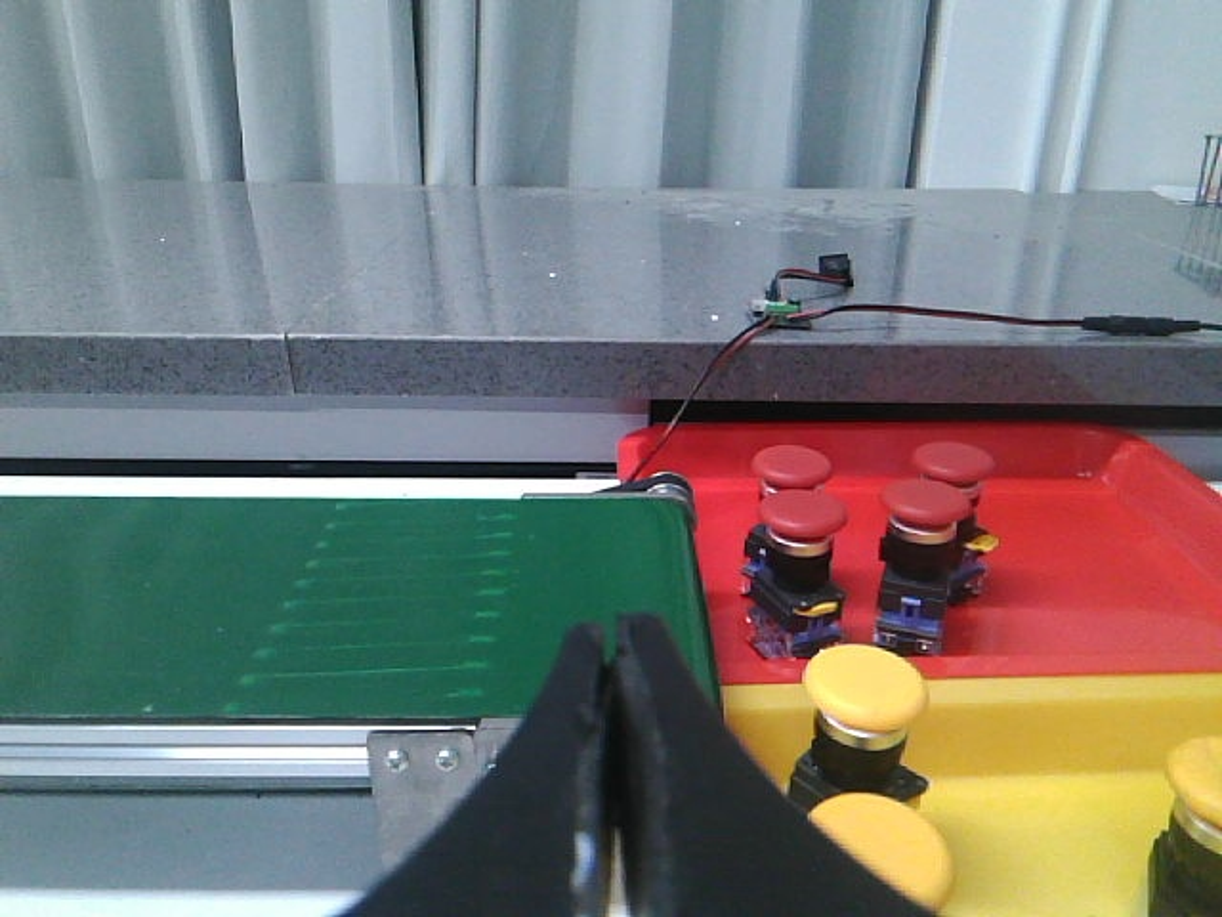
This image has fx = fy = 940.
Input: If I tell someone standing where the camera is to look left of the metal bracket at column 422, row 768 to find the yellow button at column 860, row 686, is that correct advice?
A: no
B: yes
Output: A
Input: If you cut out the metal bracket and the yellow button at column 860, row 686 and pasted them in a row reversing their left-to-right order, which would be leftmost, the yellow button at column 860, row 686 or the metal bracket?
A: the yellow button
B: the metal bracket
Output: A
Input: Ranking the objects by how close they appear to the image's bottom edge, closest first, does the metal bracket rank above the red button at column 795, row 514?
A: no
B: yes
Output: B
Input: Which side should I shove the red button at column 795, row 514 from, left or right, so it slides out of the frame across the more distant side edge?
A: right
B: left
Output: A
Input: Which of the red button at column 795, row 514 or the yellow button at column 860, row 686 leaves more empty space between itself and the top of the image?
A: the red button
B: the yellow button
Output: B
